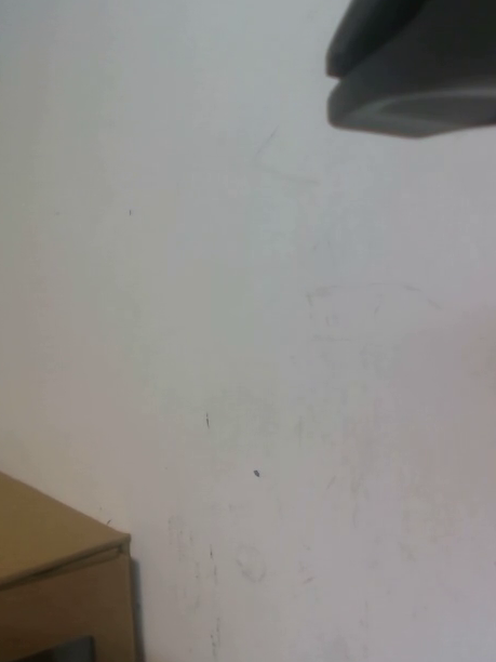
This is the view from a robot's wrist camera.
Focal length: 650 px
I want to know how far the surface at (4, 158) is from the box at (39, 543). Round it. 32 cm
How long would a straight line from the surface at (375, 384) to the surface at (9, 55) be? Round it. 44 cm
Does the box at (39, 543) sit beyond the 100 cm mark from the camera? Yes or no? no
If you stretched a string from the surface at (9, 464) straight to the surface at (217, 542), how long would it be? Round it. 31 cm
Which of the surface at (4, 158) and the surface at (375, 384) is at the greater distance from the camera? the surface at (4, 158)
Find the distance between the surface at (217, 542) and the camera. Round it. 37 cm
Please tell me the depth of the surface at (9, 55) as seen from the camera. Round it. 54 cm
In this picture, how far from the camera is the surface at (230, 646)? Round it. 37 cm
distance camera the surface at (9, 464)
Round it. 60 cm
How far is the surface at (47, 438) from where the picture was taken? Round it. 53 cm
